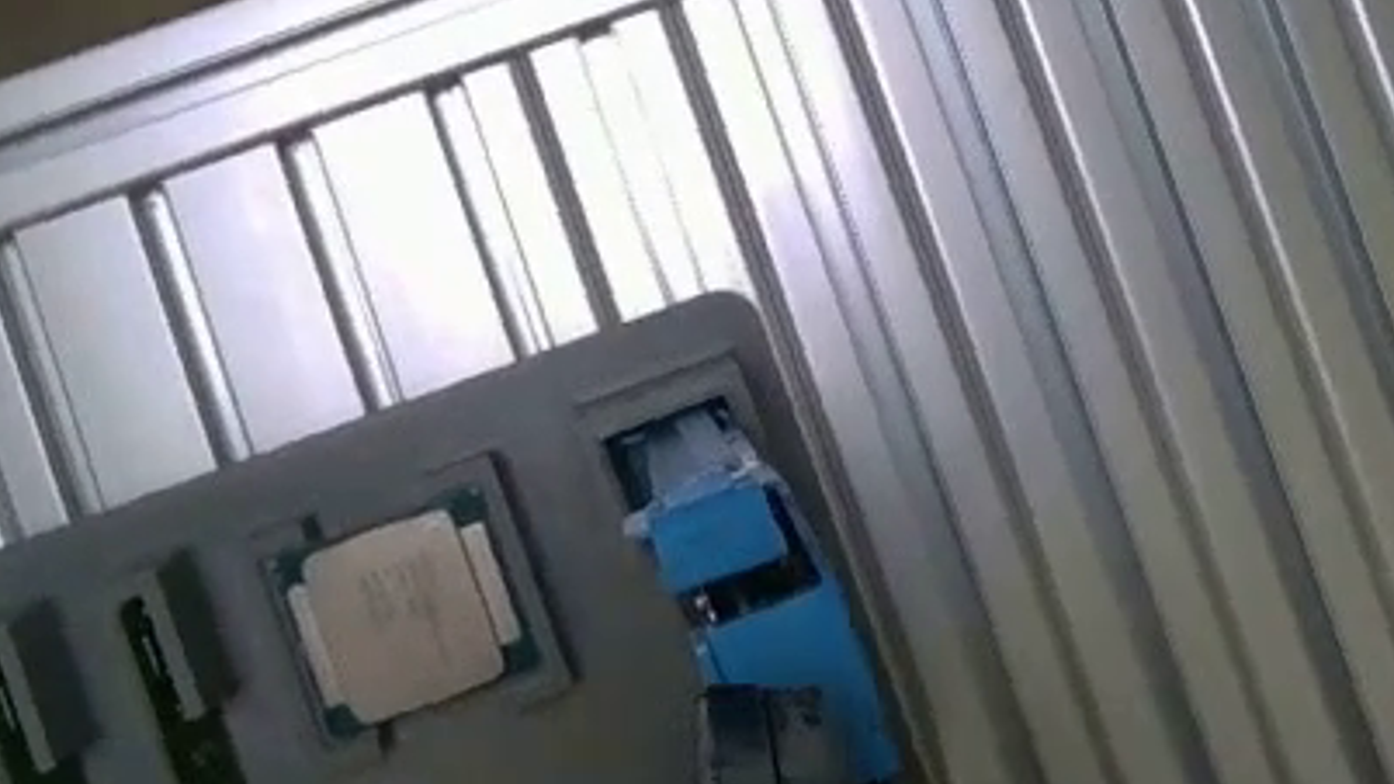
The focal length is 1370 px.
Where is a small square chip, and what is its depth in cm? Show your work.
Location: (407, 615)
Edges: (304, 652), (504, 585)
Span in the image = √((504 − 304)² + (652 − 585)²) = 211 px
Physical span ≈ 4.9 cm
Depth = focal length × physical span / span in the image = 1370 × 4.9 / 211 = 31.8 cm
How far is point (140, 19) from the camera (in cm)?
118.1
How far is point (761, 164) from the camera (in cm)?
33.8
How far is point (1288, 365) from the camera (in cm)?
33.5
